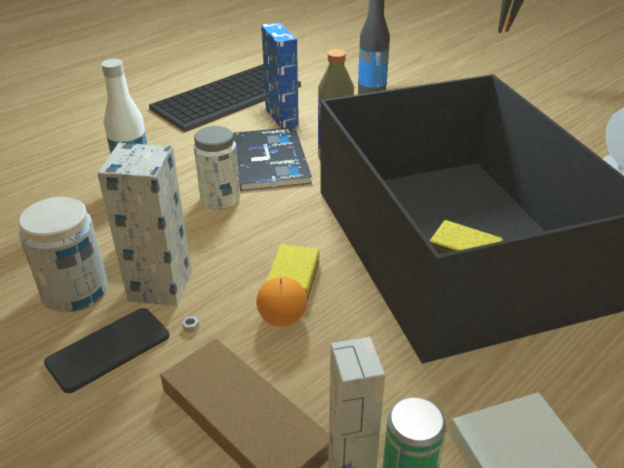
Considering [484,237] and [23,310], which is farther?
[484,237]

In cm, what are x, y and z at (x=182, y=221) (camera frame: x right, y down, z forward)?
(-17.5, -1.7, 90.3)

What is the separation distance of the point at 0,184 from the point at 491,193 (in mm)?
840

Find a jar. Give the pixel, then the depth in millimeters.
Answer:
[62,253], 836 millimeters

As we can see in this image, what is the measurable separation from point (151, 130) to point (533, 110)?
713 mm

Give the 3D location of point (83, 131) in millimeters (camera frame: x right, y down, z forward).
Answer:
(-446, -201, 1300)

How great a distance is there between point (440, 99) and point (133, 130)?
1.615 feet

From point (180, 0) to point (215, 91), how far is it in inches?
25.60

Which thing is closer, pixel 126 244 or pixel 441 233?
pixel 126 244

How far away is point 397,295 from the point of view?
862 millimetres

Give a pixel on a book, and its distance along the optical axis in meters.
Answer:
(270,159), 1.185 meters

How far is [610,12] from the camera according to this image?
5.937ft

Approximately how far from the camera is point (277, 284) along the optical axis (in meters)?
0.85

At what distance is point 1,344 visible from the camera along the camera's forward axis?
85.5 centimetres

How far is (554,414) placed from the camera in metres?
0.73

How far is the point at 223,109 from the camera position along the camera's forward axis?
1.34 metres

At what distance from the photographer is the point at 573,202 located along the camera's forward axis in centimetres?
95.0

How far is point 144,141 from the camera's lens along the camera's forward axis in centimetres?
106.3

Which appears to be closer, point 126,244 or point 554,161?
point 126,244
